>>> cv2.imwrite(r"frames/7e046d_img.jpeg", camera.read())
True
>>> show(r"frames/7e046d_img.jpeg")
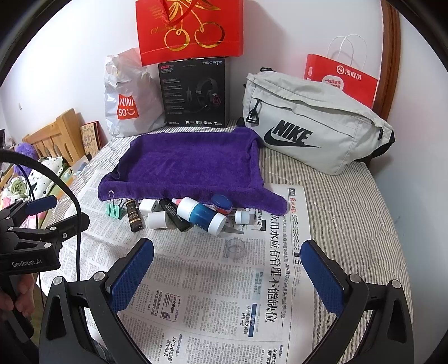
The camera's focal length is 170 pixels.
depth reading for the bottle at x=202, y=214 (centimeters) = 25.9
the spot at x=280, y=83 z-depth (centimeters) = 35.5
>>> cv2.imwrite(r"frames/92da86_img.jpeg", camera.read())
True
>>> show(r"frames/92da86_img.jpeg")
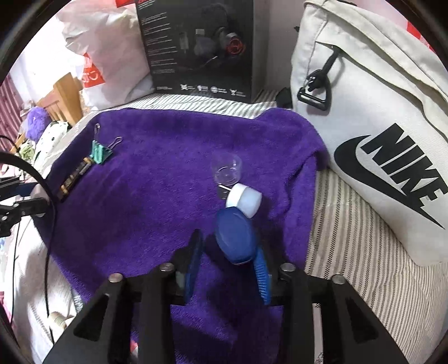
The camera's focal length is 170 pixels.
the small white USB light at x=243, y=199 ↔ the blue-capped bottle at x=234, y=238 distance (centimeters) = 3.4
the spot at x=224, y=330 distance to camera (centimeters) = 9.2
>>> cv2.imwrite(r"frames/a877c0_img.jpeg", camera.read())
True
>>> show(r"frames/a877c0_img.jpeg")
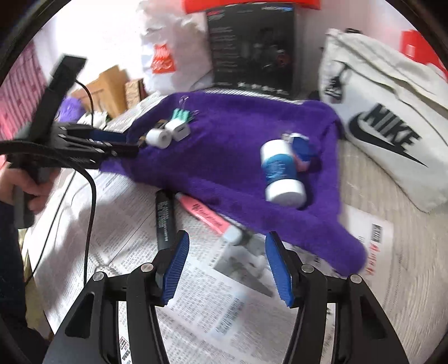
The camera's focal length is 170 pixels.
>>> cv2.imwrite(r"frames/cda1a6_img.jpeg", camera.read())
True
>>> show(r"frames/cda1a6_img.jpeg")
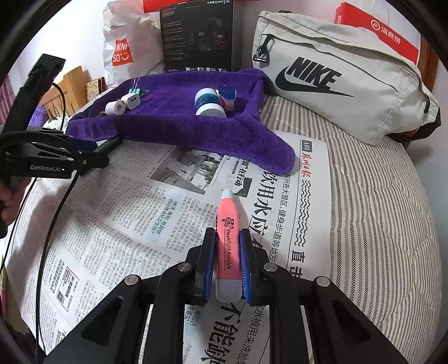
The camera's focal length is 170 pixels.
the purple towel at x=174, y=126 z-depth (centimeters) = 17.1
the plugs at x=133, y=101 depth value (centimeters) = 25.6
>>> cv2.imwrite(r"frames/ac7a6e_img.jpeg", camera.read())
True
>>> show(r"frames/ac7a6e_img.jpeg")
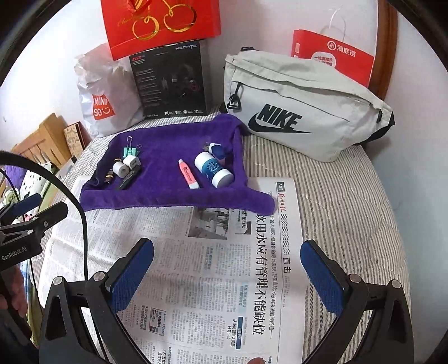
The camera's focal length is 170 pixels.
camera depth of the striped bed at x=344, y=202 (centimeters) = 27.9
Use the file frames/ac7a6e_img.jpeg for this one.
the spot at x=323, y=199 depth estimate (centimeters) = 28.6
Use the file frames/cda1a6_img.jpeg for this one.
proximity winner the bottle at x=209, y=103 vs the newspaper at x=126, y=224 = newspaper
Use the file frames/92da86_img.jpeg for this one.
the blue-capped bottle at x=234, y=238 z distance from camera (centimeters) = 10.3
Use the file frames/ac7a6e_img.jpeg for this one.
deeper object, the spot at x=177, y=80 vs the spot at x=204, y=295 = spot at x=177, y=80
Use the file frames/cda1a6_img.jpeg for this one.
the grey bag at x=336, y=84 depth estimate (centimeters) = 19.2
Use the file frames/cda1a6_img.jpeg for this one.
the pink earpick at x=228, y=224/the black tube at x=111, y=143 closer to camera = pink earpick
